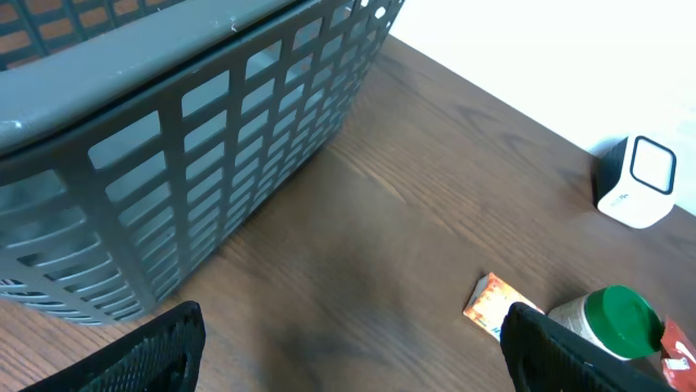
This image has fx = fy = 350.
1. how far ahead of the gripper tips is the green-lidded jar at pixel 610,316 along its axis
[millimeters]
175
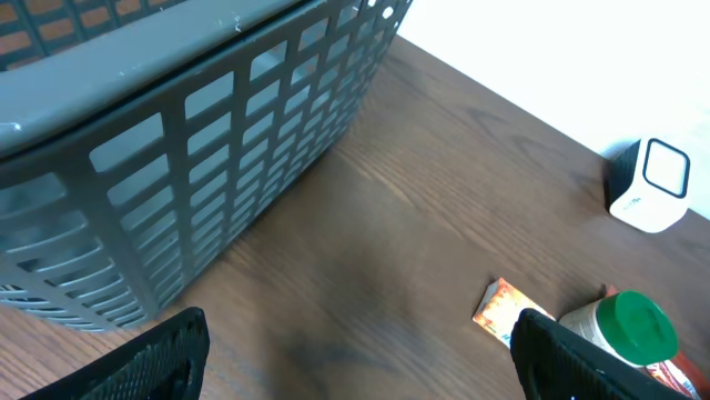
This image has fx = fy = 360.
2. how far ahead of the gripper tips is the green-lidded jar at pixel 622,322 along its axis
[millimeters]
175
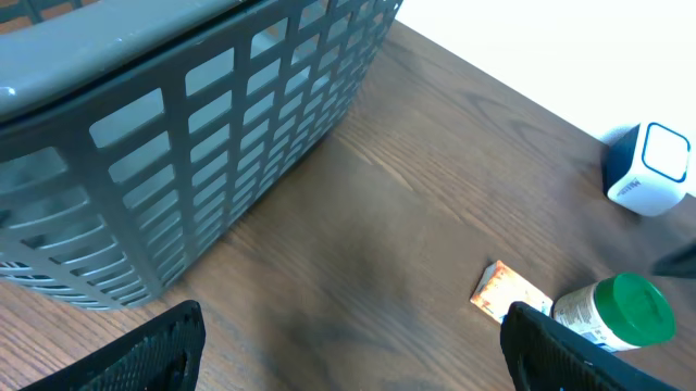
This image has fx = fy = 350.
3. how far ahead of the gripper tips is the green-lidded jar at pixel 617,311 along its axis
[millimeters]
175
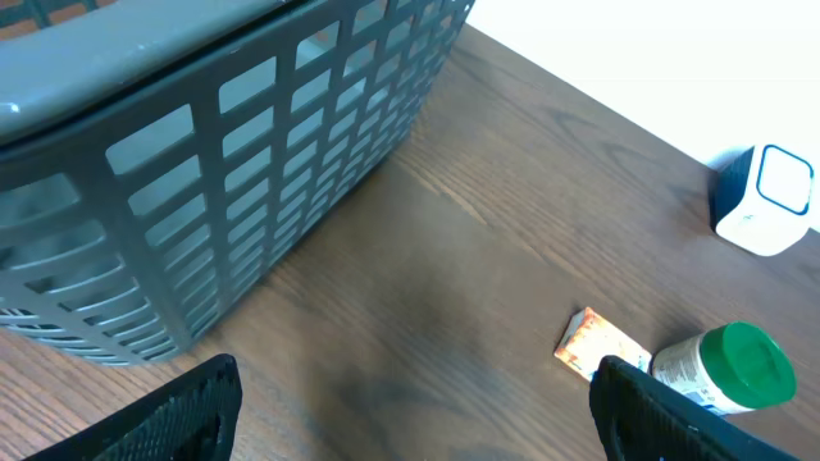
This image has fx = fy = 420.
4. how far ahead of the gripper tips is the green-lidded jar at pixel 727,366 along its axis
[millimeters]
175
